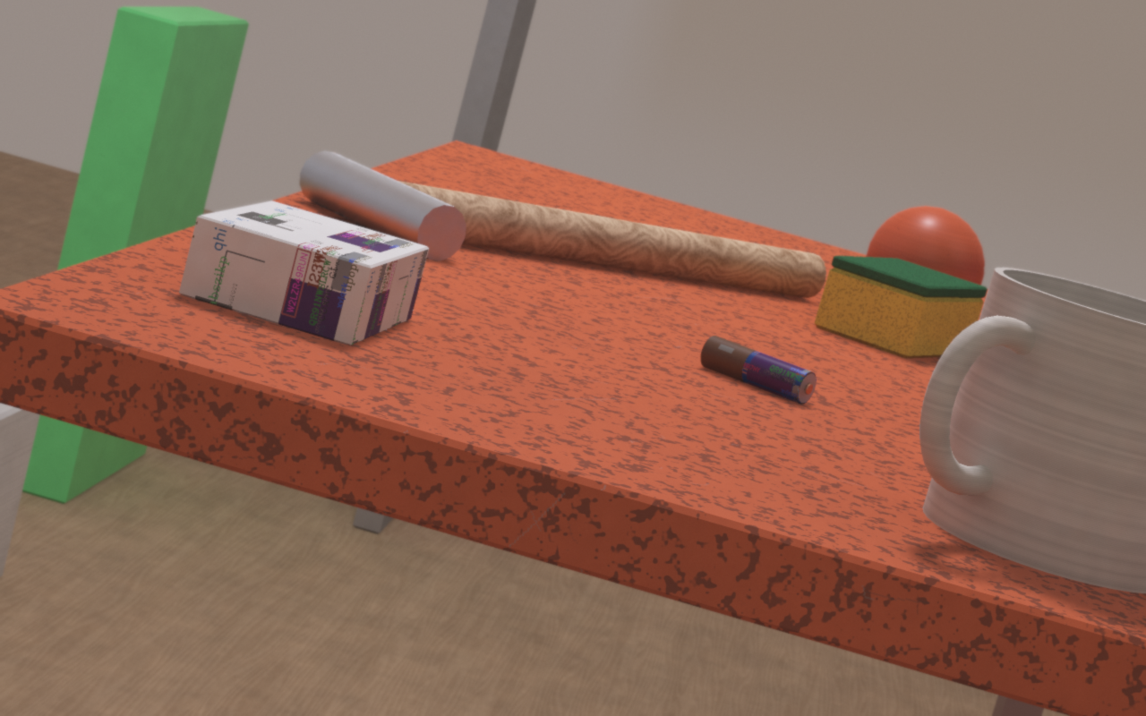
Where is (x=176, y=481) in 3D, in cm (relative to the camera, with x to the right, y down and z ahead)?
(-53.9, 16.8, 330.3)

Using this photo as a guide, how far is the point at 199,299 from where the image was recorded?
88.0cm

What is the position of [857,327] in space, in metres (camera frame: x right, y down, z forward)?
(0.144, -0.016, 1.233)

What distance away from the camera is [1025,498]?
80.9cm

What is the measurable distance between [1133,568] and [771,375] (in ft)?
0.756

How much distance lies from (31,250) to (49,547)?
1.876 metres

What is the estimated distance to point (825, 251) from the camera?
1.631 m

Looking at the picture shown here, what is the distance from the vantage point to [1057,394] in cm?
80.3

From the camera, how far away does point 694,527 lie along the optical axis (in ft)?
2.494

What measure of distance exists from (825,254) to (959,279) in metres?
0.326

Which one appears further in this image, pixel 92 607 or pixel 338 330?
pixel 92 607

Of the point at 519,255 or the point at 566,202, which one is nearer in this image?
the point at 519,255

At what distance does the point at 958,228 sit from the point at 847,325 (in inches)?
5.53

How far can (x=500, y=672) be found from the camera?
2855mm

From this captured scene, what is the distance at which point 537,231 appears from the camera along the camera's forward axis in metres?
1.211

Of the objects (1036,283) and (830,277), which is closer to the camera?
(1036,283)

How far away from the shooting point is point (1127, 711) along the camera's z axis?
29.60 inches
